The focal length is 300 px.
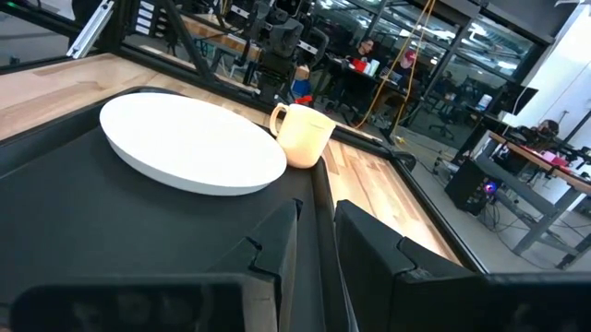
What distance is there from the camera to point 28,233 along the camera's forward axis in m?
0.24

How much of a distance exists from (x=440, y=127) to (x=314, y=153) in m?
4.51

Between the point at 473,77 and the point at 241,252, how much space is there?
506.1 cm

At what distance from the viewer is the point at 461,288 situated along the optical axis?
43 mm

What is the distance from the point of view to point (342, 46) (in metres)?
4.03

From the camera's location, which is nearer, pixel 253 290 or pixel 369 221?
pixel 253 290

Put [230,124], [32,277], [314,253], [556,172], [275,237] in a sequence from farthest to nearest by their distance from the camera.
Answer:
[556,172] → [230,124] → [314,253] → [32,277] → [275,237]

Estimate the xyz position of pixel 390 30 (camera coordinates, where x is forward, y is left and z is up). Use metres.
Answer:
(3.981, -1.290, 1.820)

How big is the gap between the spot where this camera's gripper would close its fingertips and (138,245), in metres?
0.23

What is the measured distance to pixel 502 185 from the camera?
3.23m

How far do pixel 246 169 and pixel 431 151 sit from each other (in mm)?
4613

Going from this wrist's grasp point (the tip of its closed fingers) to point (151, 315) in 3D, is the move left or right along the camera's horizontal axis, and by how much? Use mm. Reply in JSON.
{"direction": "left", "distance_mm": 27}

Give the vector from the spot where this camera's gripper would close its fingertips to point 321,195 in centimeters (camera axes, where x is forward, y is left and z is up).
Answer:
(34.9, -3.2, -2.6)

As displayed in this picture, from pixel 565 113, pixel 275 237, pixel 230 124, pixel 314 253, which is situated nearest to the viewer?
pixel 275 237

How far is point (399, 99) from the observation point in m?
4.20

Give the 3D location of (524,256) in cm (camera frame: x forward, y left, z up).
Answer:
(285.6, -222.2, -86.8)

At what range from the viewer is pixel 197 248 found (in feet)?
0.96

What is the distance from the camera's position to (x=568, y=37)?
3.88 metres

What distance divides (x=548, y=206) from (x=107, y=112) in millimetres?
3646

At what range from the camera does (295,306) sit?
0.905 ft

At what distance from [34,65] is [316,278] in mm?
557

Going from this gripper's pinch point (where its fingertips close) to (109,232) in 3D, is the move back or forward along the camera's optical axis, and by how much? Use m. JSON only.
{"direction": "forward", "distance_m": 0.159}

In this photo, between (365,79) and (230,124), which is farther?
(365,79)

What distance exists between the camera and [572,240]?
120.31 inches

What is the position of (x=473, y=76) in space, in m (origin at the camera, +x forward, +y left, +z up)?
(4.226, -2.556, 1.294)

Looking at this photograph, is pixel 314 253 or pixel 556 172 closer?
pixel 314 253

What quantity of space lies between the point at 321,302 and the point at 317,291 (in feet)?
0.04
